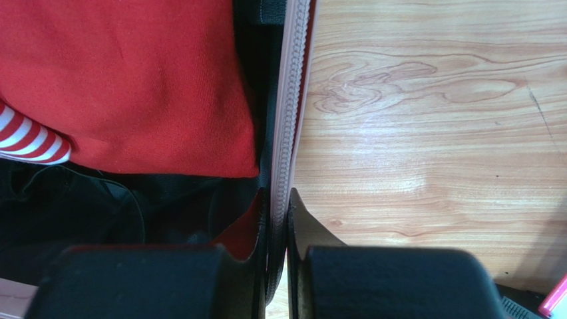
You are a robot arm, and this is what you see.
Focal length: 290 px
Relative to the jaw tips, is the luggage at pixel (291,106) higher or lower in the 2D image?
higher
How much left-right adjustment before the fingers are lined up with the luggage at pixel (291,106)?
0.4 centimeters right
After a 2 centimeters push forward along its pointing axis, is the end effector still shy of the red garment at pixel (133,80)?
yes
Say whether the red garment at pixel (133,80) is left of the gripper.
yes
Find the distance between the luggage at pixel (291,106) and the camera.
~9.2 centimeters
